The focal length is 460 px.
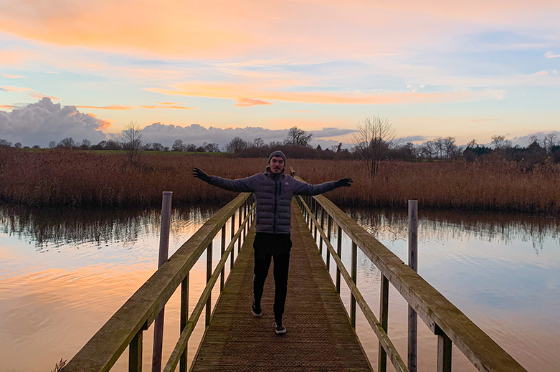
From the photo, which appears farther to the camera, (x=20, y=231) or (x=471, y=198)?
(x=471, y=198)

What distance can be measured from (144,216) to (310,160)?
24005 millimetres

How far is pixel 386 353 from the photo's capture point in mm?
2985

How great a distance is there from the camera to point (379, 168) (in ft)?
84.5

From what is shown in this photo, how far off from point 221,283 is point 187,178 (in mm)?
14743

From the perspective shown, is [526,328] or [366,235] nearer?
[366,235]

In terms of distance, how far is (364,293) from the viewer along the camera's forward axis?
8236 millimetres

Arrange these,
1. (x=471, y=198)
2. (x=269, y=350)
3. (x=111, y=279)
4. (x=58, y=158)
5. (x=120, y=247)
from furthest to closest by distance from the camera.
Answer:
(x=58, y=158) → (x=471, y=198) → (x=120, y=247) → (x=111, y=279) → (x=269, y=350)

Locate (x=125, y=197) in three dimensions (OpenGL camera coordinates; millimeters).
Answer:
(-5792, -434, -17413)

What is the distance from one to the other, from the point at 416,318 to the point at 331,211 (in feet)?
9.56

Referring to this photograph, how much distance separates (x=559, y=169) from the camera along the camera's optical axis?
2509cm

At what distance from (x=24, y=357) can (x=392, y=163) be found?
2777 cm

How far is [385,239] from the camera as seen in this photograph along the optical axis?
1280cm

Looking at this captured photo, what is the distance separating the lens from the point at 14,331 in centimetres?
634

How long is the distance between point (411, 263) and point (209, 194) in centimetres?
1612

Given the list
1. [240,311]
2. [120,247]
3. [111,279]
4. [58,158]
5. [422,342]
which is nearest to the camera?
[240,311]

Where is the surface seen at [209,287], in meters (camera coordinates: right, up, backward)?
(-0.61, -0.89, -4.03)

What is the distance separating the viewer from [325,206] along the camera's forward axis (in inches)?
260

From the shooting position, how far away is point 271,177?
4.09 metres

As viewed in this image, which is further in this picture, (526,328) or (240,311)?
(526,328)

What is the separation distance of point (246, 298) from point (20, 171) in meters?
16.3

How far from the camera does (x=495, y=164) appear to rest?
25.7 metres

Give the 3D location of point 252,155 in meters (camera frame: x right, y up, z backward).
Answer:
(-3.32, 3.66, -54.93)
